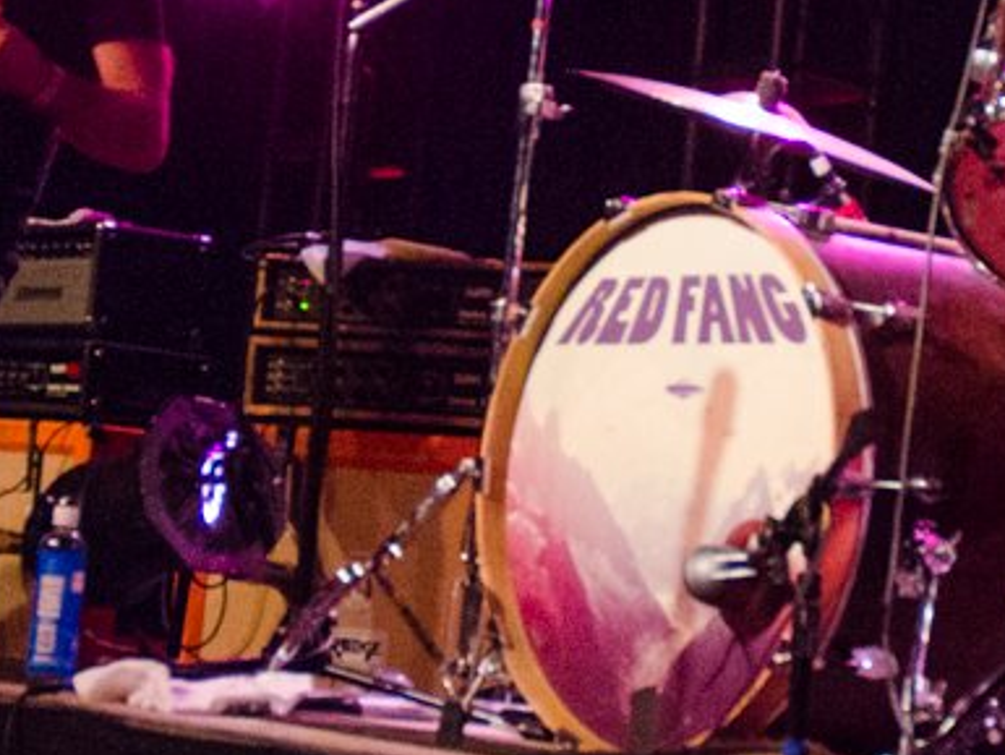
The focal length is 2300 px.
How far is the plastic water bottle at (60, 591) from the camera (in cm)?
486.3
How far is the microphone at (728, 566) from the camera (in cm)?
325.4
